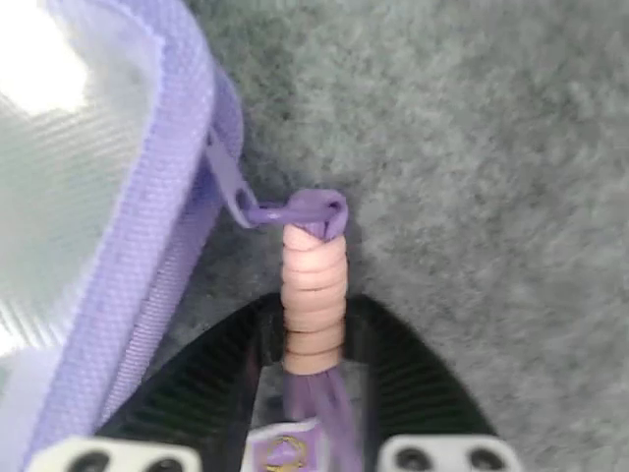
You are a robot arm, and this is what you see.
The point at column 101, row 454 sits 2.7 inches from the camera.
The distance separating the point at column 424, row 329 and the point at column 101, row 454 is roughly 3.4 inches.
Relative to the point at column 59, row 81, the point at column 166, row 345 is further back by 0.9 inches.
